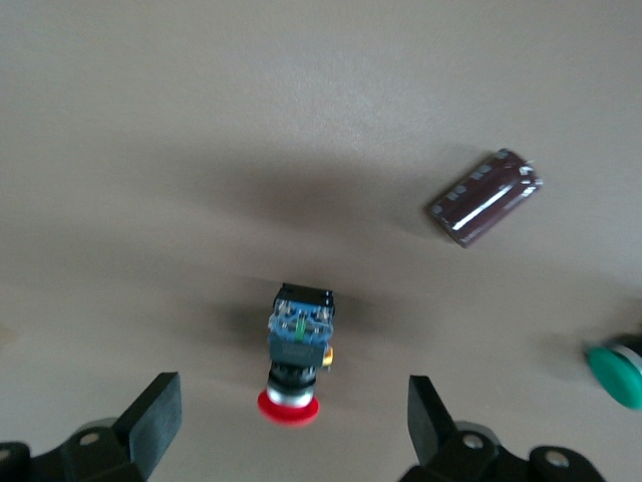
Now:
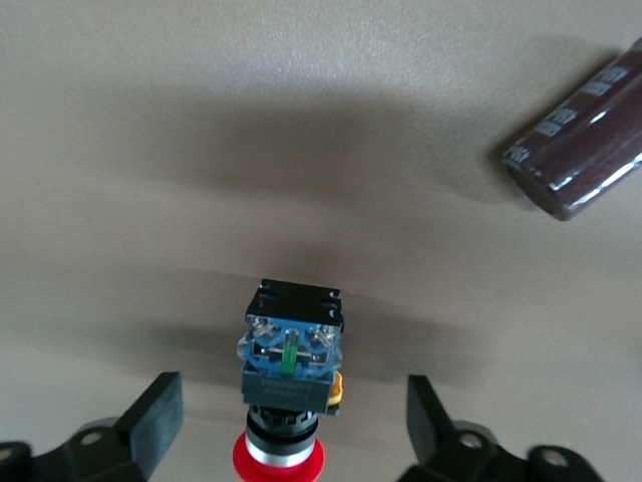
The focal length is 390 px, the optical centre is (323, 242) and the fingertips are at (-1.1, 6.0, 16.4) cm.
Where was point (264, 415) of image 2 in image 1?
[281, 369]
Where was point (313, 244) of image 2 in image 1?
[315, 259]
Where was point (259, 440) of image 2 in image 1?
[278, 385]
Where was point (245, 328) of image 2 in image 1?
[273, 309]
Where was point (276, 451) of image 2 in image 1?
[289, 393]
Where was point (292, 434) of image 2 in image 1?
[299, 382]
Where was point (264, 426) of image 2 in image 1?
[281, 377]
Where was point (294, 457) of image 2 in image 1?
[301, 398]
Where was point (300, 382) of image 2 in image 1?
[306, 346]
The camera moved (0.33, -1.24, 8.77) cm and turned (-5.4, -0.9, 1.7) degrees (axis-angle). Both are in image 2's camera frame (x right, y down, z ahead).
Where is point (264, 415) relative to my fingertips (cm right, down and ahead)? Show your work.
Same point in image 1: (281, 369)
Lens distortion: small
Corrected for the turn = (281, 369) rotated by (5.4, 0.9, -1.7) degrees = (291, 330)
Shift in y = 330 - 415 = -85 px
Pixels from centre = 330 - 242 = 88 px
Depth = (focal length · move down - pixels from centre · move ahead) / shift = (390 · (-1.24) - 88 · 8.77) / (-85) = (-483.6 - 771.76) / (-85) = -1255.36 / (-85) = 14.8 cm
Right of the camera = (x - centre x) · depth / focal length = (264 - 323) · 14.8 / 390 = -2.2 cm
Down from the camera = (y - centre y) · depth / focal length = (415 - 242) · 14.8 / 390 = 6.6 cm
Offset = (right, down, depth) - fingertips = (-2.2, 6.6, 14.8) - (-1.1, 6.0, 16.4) = (-1.1, 0.6, -1.6) cm
Between the fingers? yes
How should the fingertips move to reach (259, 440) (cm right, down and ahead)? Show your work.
Same point in image 1: (278, 385)
Lens distortion: small
Corrected for the turn = (278, 385) rotated by (5.4, 0.9, -1.7) degrees = (289, 346)
Shift in y = 346 - 440 = -94 px
Pixels from centre = 346 - 242 = 104 px
Depth = (focal length · move down - pixels from centre · move ahead) / shift = (390 · (-1.24) - 104 · 8.77) / (-94) = (-483.6 - 912.08) / (-94) = -1395.68 / (-94) = 14.8 cm
Right of the camera = (x - centre x) · depth / focal length = (259 - 323) · 14.8 / 390 = -2.4 cm
Down from the camera = (y - centre y) · depth / focal length = (440 - 242) · 14.8 / 390 = 7.5 cm
Offset = (right, down, depth) - fingertips = (-2.4, 7.5, 14.8) - (-1.1, 6.0, 16.4) = (-1.3, 1.5, -1.6) cm
Between the fingers? maybe
